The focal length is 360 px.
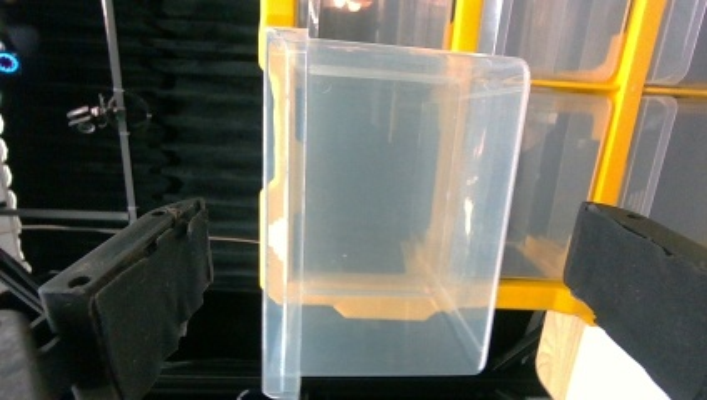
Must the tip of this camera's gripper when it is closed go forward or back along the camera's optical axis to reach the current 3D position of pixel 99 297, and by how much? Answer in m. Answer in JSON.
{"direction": "back", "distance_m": 0.058}

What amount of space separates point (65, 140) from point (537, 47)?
8.030ft

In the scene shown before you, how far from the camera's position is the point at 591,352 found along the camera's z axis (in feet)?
1.241

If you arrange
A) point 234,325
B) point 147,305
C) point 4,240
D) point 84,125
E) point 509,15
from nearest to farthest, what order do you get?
1. point 147,305
2. point 509,15
3. point 234,325
4. point 84,125
5. point 4,240

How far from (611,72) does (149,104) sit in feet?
7.173

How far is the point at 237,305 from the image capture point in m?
1.509

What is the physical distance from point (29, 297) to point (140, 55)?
4.262ft

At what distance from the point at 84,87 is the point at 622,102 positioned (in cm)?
239.4

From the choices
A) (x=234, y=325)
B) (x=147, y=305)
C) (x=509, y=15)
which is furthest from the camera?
(x=234, y=325)

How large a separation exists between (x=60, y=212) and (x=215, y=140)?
976 mm

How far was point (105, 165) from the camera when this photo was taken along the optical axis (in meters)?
1.995

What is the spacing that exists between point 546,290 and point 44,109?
8.284ft

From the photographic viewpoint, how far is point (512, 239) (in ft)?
0.723

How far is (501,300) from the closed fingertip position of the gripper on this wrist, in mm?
148

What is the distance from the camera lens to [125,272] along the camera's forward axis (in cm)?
6.1

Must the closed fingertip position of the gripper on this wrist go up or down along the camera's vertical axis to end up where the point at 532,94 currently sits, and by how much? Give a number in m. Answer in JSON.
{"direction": "up", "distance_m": 0.067}

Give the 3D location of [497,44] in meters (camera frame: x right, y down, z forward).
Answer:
(0.076, -0.082, 0.189)

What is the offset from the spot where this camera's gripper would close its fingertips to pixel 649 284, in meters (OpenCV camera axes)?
(0.047, 0.009, -0.045)

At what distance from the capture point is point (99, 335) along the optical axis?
0.185 ft

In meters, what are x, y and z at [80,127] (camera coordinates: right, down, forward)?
(-1.392, -0.374, 1.831)

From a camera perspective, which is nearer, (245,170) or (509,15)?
(509,15)

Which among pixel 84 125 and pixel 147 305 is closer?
pixel 147 305

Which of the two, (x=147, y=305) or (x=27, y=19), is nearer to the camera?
(x=147, y=305)

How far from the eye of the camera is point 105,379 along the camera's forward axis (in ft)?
0.191

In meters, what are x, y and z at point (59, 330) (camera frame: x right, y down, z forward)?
(-0.045, 0.020, 0.055)

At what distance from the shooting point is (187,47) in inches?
74.56

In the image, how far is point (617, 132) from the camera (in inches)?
7.94
